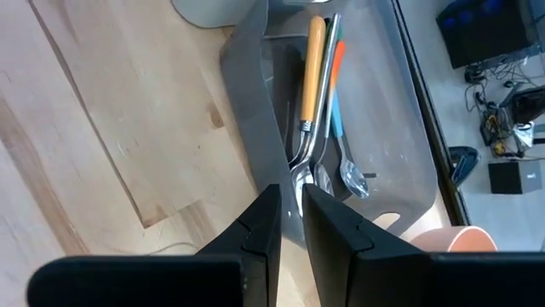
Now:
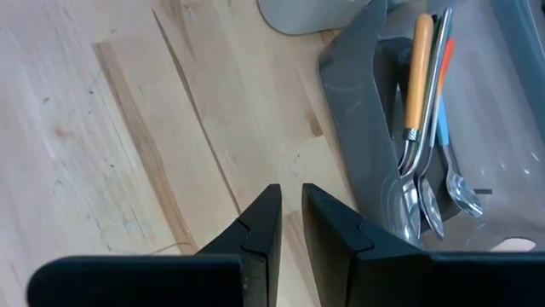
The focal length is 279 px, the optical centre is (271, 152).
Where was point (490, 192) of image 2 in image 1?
[375, 175]
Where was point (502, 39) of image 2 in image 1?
[388, 45]
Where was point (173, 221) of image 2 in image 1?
[55, 220]
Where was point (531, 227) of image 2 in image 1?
[400, 203]
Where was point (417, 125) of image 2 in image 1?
[311, 118]
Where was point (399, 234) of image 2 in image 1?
[294, 217]
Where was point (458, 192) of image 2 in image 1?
[349, 176]
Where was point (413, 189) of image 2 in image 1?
[308, 176]
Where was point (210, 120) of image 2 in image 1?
[99, 112]
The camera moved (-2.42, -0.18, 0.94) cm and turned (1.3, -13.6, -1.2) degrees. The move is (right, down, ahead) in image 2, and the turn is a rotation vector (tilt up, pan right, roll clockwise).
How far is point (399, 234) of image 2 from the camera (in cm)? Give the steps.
Same point in image 1: (294, 217)
Lens distortion: small
Corrected for the turn = (294, 217) rotated by (-1.3, 13.6, 1.2) degrees = (362, 228)
Shift in x = 362 − 399 = -37 px
Pixels from centre = 362 − 271 = 91 px
Depth = (focal length × move right − pixels from centre × move ahead) / shift = (279 × (-2.42) − 91 × 0.94) / (-37) = (-675.18 − 85.54) / (-37) = -760.72 / (-37) = 20.6 cm
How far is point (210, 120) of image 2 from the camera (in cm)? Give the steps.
Same point in image 1: (99, 112)
Lens distortion: small
Corrected for the turn = (99, 112) rotated by (-1.3, 13.6, 1.2) degrees = (181, 120)
Shift in x = 181 − 210 = -29 px
Pixels from centre = 181 − 271 = -90 px
Depth = (focal length × move right − pixels from centre × move ahead) / shift = (279 × (-2.42) − (-90) × 0.94) / (-29) = (-675.18 − (-84.6)) / (-29) = -590.58 / (-29) = 20.4 cm
